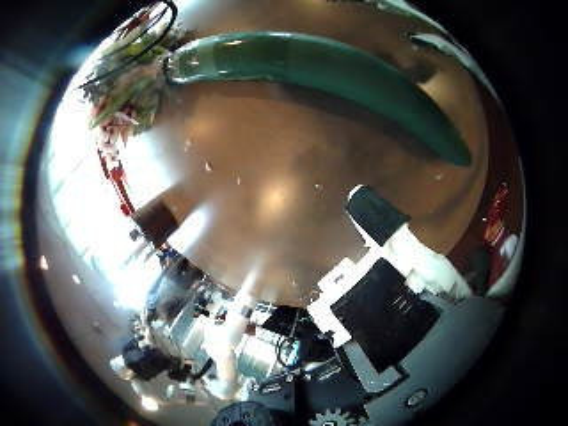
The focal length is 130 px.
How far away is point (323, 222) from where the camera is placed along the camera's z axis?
146mm

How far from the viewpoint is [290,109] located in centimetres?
9.1

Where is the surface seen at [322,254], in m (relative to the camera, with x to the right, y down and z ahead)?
(0.060, 0.064, 0.179)

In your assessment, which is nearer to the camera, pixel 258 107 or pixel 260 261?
pixel 258 107

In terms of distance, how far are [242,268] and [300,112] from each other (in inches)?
13.13

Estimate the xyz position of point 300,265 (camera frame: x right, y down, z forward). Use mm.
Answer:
(36, 93, 212)

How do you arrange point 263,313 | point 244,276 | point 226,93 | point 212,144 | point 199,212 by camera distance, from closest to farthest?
point 226,93 → point 212,144 → point 199,212 → point 244,276 → point 263,313

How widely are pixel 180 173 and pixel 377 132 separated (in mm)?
258

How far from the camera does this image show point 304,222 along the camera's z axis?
15.6 centimetres

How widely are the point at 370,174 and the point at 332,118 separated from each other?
0.183 feet

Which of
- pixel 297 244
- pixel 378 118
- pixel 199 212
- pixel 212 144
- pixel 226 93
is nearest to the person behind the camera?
pixel 378 118

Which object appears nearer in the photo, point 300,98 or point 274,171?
point 300,98

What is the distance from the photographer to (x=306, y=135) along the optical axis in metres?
0.100

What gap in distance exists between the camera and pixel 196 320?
9.832 ft

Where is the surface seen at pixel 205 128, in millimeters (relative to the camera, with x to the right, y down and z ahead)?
(-83, -91, 124)

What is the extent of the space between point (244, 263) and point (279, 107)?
0.966 ft

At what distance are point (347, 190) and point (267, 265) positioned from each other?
20.7 cm

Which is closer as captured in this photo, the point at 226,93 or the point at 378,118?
the point at 378,118

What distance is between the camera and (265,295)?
39.6 centimetres

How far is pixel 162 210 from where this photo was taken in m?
0.273

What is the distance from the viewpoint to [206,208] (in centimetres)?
21.0

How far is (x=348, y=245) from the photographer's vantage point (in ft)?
0.501

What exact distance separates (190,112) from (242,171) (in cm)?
9.8
